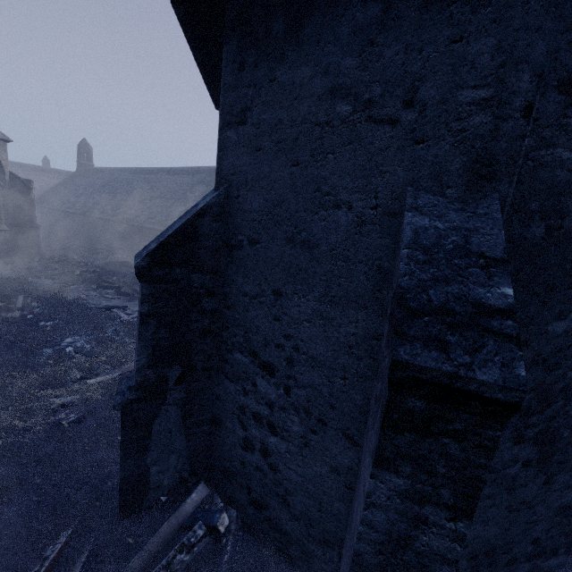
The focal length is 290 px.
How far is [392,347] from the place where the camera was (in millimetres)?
1732

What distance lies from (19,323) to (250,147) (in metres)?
11.2

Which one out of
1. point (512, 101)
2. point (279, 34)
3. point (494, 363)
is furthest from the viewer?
point (279, 34)

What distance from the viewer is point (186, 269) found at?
3.66m

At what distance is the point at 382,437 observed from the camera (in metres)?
1.87

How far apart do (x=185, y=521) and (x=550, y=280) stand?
217 inches

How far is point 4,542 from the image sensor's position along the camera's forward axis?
368cm

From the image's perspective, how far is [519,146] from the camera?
2244 mm

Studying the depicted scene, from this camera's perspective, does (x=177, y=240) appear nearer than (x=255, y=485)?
Yes

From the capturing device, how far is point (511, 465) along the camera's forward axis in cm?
324

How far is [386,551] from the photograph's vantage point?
77.4 inches

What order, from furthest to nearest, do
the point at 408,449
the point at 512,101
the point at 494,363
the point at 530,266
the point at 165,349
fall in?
the point at 165,349 > the point at 530,266 > the point at 512,101 > the point at 408,449 > the point at 494,363

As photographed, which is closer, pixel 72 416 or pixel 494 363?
pixel 494 363

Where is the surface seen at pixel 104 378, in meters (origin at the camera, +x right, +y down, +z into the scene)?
(-4.77, 2.42, 7.50)

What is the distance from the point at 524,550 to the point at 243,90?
686 cm

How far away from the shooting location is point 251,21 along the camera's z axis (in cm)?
322

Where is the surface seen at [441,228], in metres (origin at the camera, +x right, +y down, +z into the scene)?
(1.19, -0.44, 2.18)

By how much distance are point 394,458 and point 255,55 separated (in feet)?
13.5

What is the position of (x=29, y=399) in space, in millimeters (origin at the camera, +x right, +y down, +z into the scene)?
(-5566, 2468, 6195)

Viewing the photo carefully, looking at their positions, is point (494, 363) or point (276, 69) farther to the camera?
point (276, 69)

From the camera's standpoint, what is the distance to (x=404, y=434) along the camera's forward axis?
1825 millimetres

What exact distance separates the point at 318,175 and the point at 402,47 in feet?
3.96

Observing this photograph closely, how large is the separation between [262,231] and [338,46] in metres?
1.93
